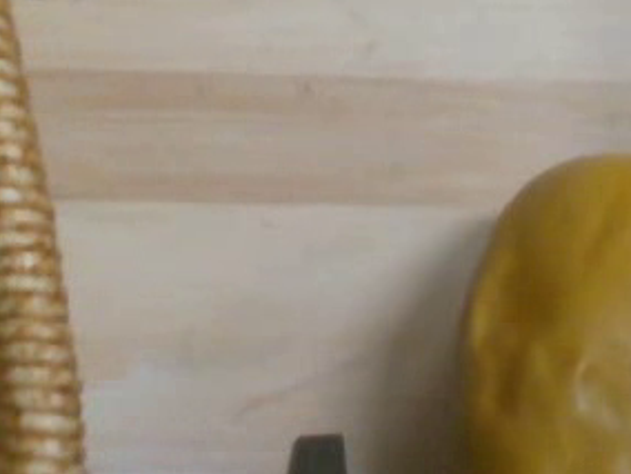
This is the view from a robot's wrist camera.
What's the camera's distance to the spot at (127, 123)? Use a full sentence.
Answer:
The spot at (127, 123) lies at roughly 24.5 cm from the camera.
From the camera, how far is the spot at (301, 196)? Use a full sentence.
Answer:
The distance from the camera to the spot at (301, 196) is 24.4 cm.
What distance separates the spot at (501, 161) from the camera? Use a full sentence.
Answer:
The distance from the camera to the spot at (501, 161) is 24.7 cm.
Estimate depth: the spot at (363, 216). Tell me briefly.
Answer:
The scene depth at the spot at (363, 216) is 24.4 cm.
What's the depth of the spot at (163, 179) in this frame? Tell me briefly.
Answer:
The spot at (163, 179) sits 24.4 cm from the camera.
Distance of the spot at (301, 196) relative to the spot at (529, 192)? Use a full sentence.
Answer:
The distance separating the spot at (529, 192) and the spot at (301, 196) is roughly 4.7 cm.
